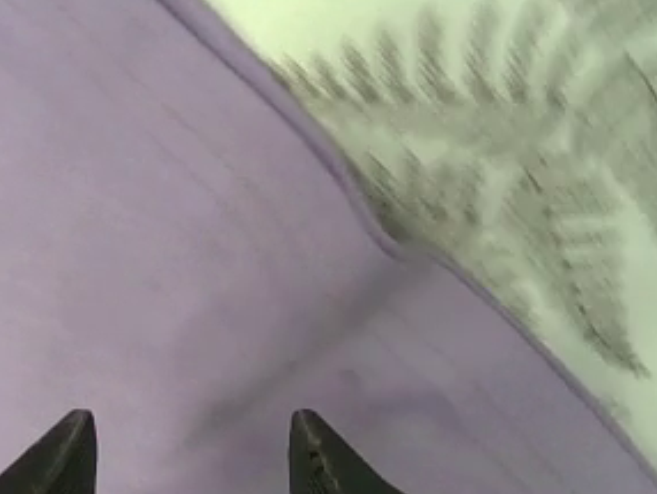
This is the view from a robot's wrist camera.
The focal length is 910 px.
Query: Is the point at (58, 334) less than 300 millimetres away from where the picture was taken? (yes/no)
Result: Yes
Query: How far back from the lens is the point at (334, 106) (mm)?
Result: Approx. 167 millimetres
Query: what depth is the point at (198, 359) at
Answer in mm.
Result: Approx. 183 millimetres
